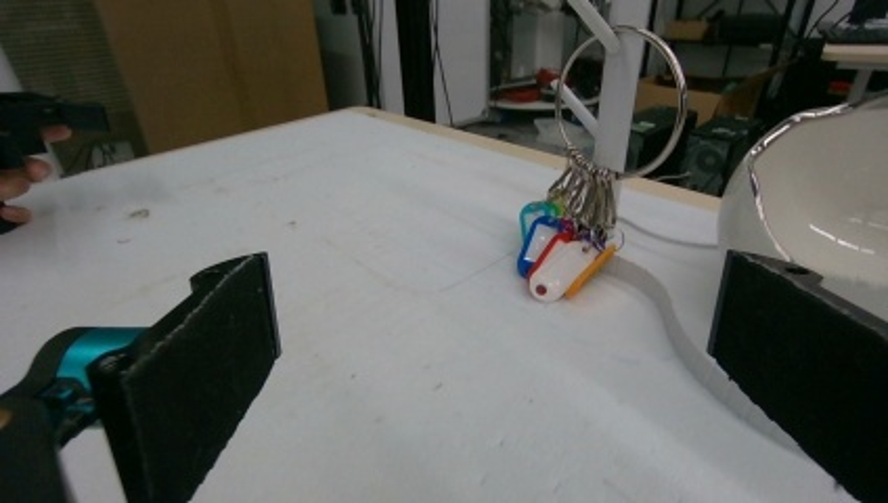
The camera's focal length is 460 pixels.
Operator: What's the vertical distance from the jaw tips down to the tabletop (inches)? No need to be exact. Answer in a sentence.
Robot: The tips are 4 inches up.
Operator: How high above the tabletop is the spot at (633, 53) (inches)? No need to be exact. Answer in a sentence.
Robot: It's 5 inches up.
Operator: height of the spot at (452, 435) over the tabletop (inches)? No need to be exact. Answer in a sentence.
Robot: Its height is 0 inches.
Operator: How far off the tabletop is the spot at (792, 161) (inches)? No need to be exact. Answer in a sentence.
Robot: Its height is 3 inches.
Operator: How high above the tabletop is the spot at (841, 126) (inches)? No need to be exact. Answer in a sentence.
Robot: Its height is 4 inches.
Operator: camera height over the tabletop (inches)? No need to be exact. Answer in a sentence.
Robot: The camera is at 7 inches.
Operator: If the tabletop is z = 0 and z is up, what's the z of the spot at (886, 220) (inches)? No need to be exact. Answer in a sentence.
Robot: Its height is 2 inches.
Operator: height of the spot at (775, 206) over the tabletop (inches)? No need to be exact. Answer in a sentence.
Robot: It's 2 inches up.
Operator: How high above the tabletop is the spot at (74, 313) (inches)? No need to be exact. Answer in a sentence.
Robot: It's 0 inches up.
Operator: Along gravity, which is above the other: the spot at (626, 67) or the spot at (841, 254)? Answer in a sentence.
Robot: It's the spot at (626, 67).
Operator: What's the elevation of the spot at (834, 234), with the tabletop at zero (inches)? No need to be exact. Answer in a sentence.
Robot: It's 2 inches up.
